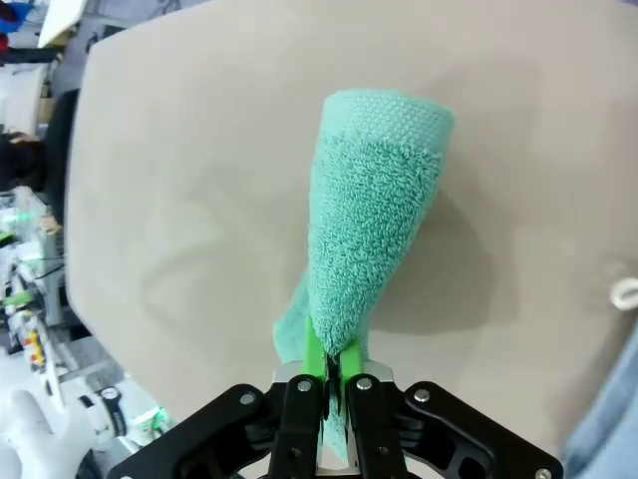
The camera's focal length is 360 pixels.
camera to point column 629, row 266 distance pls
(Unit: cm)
Estimated at 17.8 centimetres.
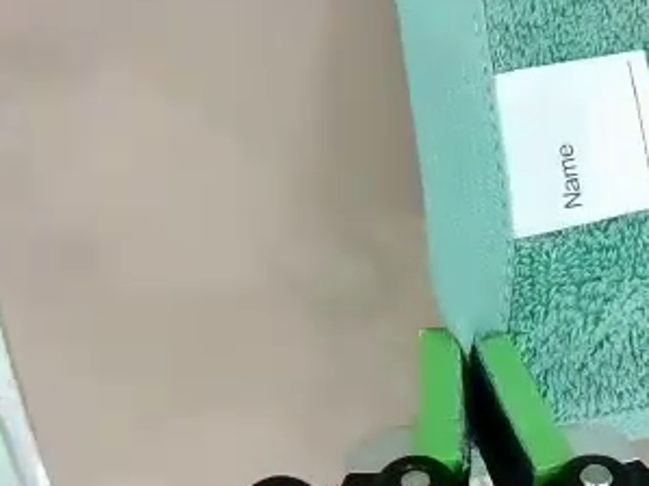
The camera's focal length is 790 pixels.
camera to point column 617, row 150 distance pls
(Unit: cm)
Estimated at 16.7 centimetres.
